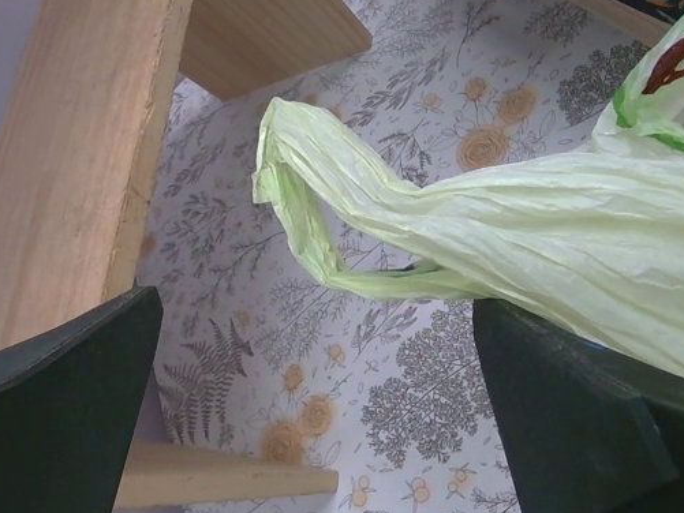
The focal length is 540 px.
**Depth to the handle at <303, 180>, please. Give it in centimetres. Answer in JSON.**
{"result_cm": 14.1}

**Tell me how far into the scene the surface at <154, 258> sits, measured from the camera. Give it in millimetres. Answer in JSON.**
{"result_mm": 592}

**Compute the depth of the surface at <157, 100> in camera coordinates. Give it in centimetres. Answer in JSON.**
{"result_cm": 28.4}

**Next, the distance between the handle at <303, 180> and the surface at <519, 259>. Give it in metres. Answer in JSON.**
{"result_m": 0.058}

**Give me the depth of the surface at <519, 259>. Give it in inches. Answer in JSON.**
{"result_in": 4.7}

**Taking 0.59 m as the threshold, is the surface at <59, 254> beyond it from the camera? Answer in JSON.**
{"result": false}

